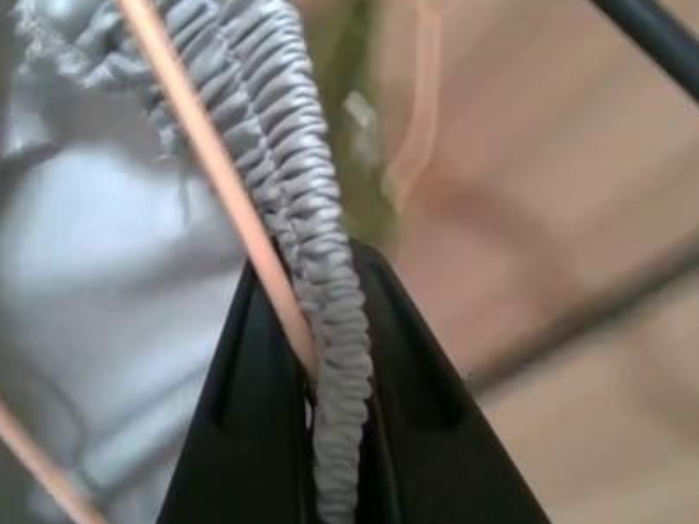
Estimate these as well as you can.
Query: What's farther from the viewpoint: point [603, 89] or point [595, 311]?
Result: point [595, 311]
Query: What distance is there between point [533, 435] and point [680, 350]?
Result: approx. 25.8 centimetres
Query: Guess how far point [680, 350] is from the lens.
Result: approx. 75.7 centimetres
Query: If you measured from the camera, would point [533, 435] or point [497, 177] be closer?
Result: point [497, 177]
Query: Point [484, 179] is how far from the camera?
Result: approx. 70.8 centimetres
